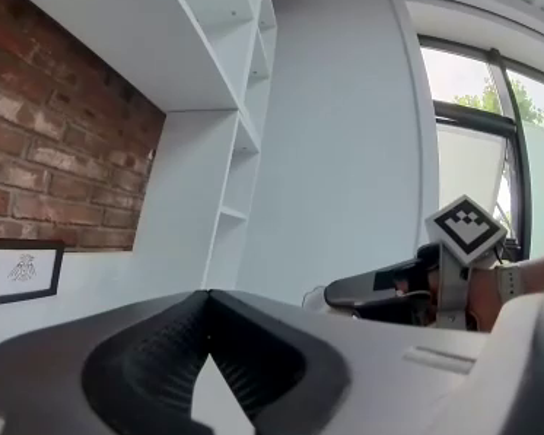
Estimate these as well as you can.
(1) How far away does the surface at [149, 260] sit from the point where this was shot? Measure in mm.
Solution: Maybe 508 mm.
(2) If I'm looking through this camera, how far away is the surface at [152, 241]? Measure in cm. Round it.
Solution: That's 51 cm.
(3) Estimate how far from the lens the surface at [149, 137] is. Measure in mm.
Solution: I'd estimate 595 mm.
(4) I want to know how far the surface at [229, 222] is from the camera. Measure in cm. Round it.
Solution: About 78 cm.
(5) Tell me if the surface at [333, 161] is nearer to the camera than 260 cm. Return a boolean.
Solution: true
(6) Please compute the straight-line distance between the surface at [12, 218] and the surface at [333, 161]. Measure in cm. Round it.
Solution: Just about 120 cm.
